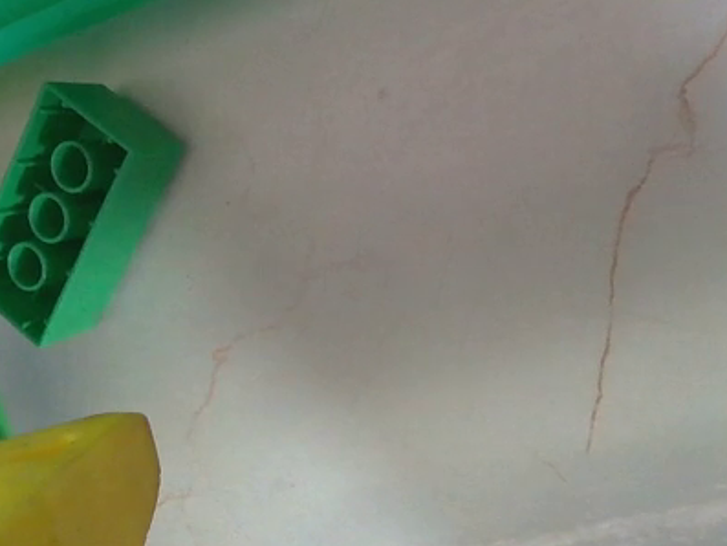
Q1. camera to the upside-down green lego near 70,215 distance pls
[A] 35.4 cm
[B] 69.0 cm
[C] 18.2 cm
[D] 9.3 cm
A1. C

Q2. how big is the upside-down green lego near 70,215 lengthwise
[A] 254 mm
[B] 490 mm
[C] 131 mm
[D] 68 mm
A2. D

